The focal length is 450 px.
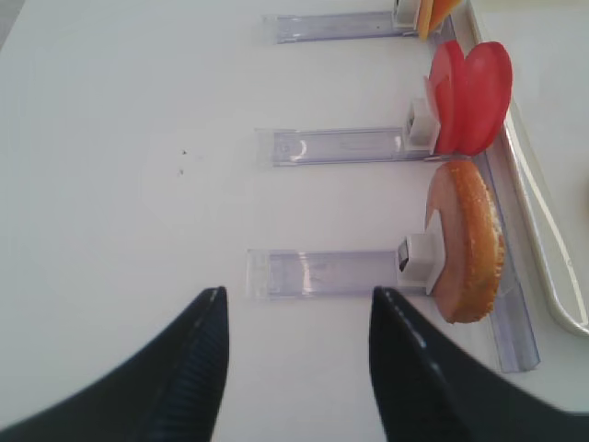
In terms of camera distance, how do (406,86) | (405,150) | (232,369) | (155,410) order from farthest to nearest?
1. (406,86)
2. (405,150)
3. (232,369)
4. (155,410)

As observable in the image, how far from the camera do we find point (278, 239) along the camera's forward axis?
13.35 inches

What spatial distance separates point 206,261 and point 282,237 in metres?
0.06

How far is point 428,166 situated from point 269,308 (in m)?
0.17

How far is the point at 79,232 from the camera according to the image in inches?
13.96

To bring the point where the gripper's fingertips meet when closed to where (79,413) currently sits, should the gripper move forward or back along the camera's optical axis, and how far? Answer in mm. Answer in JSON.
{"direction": "back", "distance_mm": 57}

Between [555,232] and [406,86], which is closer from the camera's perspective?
[555,232]

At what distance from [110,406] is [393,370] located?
0.06 metres

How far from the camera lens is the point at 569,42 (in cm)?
41.8

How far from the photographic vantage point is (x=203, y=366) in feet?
0.31

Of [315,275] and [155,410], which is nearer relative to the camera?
[155,410]

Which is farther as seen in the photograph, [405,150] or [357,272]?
[405,150]

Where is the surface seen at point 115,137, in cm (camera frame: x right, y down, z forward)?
(-15.9, -5.6, 40.1)

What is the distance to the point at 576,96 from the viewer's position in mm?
389

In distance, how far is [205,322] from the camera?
95 mm

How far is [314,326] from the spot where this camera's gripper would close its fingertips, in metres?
0.19

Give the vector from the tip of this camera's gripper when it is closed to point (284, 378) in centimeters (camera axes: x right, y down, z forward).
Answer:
(-0.8, 8.6, 16.8)

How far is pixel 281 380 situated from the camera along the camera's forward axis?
28.9 centimetres

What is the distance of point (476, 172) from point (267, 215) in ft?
0.53

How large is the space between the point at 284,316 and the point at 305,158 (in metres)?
0.13

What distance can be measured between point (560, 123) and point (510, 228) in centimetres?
11.4

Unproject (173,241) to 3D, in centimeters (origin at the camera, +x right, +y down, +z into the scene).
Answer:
(-9.3, 3.1, 34.4)

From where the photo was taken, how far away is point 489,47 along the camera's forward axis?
32.1cm

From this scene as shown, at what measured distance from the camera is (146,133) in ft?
1.32

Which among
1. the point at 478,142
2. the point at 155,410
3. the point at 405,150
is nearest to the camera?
the point at 155,410

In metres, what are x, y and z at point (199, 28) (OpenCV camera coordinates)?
(-0.099, -0.177, 0.466)

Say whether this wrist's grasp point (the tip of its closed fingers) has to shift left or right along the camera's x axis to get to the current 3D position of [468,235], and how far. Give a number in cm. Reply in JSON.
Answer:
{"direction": "right", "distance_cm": 8.6}
